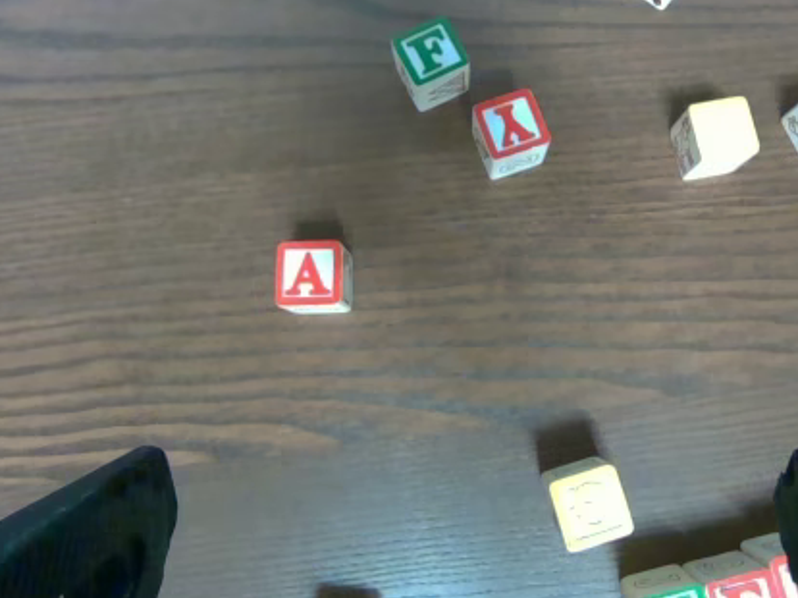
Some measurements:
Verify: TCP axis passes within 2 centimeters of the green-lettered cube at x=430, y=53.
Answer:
No
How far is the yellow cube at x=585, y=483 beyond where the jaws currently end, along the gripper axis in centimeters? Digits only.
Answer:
13.2
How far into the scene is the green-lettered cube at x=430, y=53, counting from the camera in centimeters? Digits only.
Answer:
31.0
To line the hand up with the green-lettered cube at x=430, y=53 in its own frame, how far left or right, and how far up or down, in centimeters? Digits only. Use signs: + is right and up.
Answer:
-2.0, 3.0
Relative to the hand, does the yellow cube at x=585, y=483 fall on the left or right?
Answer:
right
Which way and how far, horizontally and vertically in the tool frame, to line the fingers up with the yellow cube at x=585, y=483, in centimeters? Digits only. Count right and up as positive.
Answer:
5.0, -13.4
